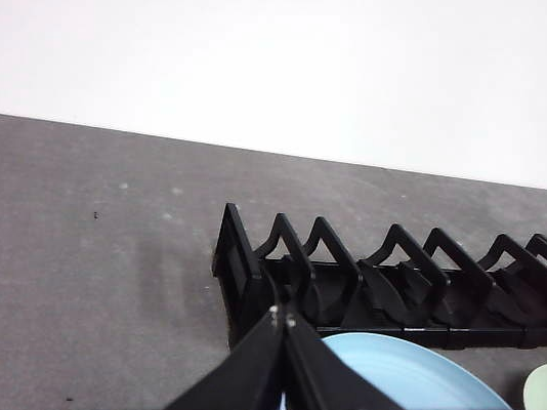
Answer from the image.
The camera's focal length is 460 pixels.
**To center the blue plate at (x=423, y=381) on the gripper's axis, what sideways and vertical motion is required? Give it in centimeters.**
The gripper should go 11.7 cm to the right and 18.2 cm down.

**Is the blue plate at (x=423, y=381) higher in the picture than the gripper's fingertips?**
No.

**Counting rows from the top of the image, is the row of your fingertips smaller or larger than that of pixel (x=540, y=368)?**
The row number is smaller for the fingertips.

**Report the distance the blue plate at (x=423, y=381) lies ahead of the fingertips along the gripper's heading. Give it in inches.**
About 8.0 in along the axis.

